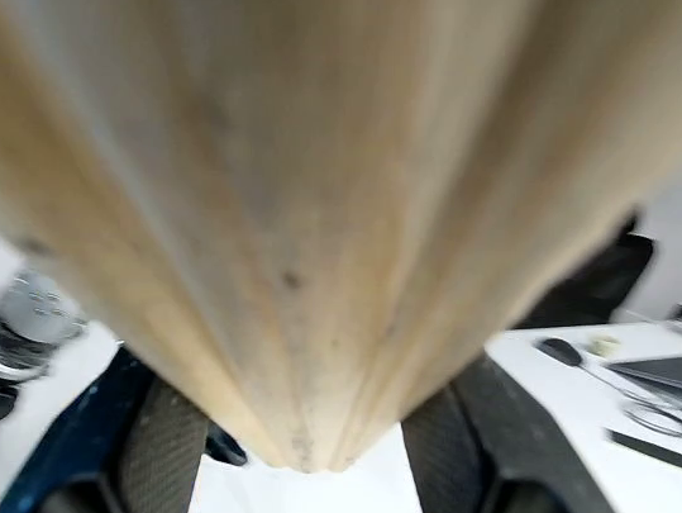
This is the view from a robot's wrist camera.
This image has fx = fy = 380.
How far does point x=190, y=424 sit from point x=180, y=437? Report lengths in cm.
0.3 cm

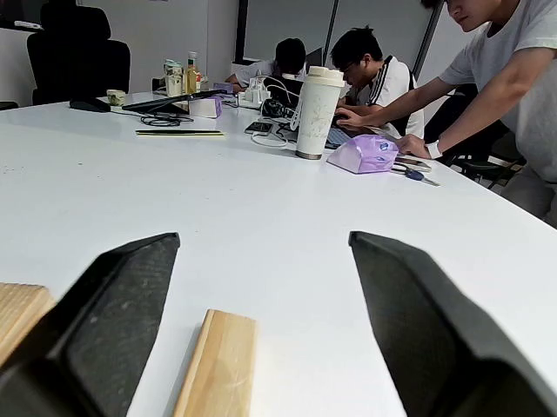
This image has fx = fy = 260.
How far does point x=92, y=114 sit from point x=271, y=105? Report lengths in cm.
55.5 cm

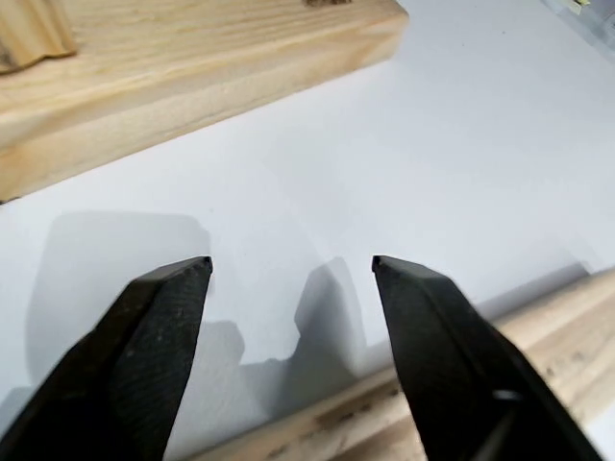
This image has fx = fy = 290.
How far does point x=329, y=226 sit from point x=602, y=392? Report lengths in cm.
12.4 cm

